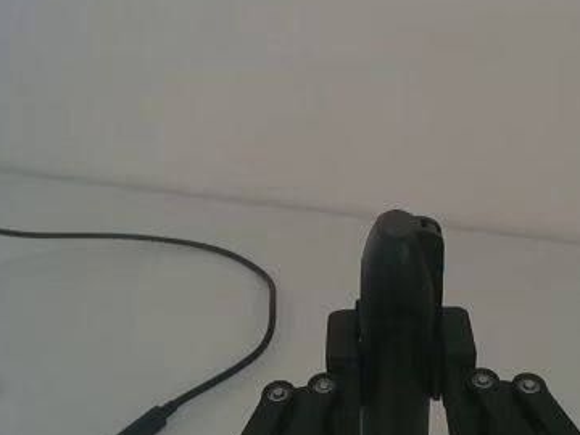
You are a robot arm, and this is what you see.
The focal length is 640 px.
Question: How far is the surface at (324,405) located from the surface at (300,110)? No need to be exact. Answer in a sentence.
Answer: It's about 16 inches.

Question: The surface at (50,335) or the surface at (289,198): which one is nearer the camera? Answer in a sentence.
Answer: The surface at (50,335) is closer to the camera.

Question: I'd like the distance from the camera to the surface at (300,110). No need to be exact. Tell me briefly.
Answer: Around 21 inches.

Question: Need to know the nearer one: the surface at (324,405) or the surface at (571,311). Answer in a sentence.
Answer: The surface at (324,405) is closer to the camera.

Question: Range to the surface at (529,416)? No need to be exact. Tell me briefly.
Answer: Looks like 5 inches.

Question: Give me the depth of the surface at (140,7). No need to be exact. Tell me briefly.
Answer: About 21 inches.

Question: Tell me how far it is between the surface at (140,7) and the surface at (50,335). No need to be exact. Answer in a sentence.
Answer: That's roughly 11 inches.

